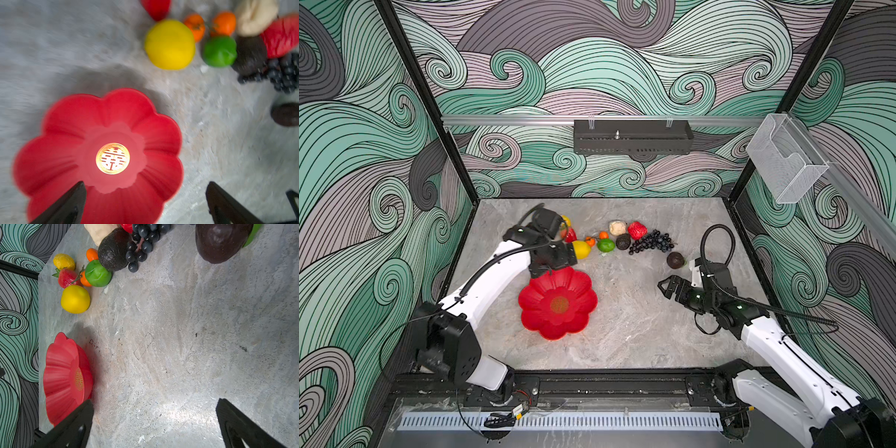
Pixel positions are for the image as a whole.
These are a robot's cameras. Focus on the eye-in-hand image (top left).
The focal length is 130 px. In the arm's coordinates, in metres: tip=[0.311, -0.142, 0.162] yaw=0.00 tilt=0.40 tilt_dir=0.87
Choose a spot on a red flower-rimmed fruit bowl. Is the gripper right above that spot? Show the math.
Red flower-rimmed fruit bowl: pixel (60, 147)
Spot straight below the gripper: (123, 130)
Error right in the image ≈ -0.101 m
Error up in the image ≈ -0.014 m
Image right, in the arm's axes = (cos(yaw), sin(yaw)) = (cos(0.00), sin(0.00)) = (1.000, 0.000)
Image up, in the arm's axes = (-sin(yaw), cos(yaw)) = (0.000, 1.000)
Move = error right × image right + error up × image up = -0.101 × (1.000, 0.000) + (-0.014) × (0.000, 1.000) = (-0.101, -0.014) m
New position = tip + move = (0.311, -0.142) + (-0.101, -0.014) = (0.210, -0.156) m
Length of the move = √((-0.101)² + (-0.014)²) = 0.102 m
Lined up (within 0.02 m)? 0.102 ≥ 0.02, so no
